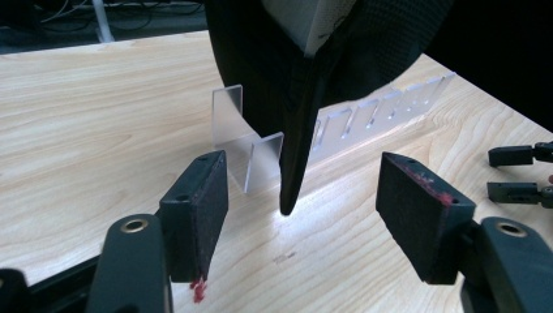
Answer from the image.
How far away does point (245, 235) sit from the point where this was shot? Seen from the camera, point (245, 235) lies at a depth of 227 mm.
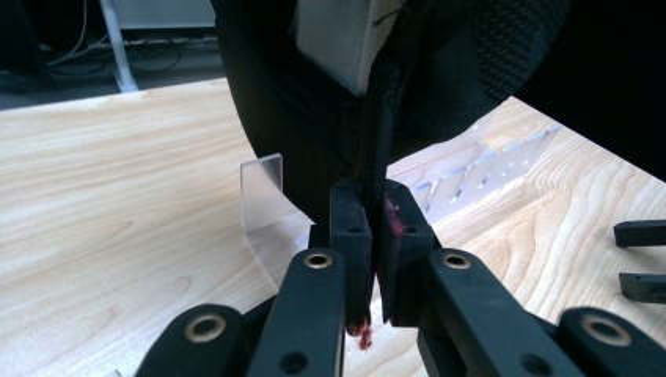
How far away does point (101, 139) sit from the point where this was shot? Seen from the camera, point (101, 139) lies at a depth of 292 mm.
